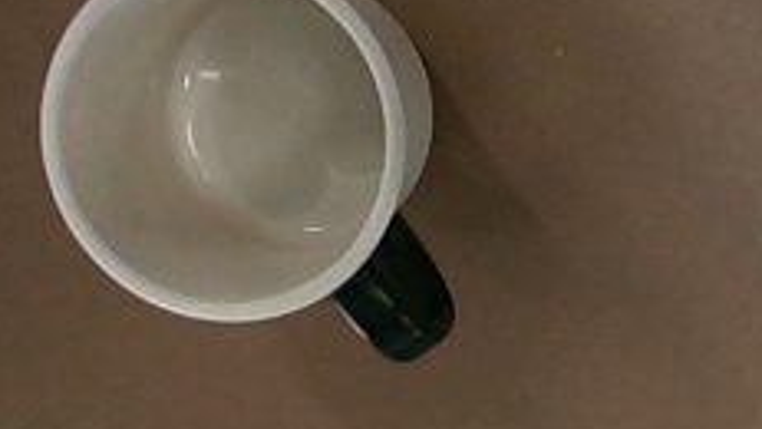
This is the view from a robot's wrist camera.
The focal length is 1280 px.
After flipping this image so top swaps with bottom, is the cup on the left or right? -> Left.
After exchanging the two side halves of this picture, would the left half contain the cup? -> No.
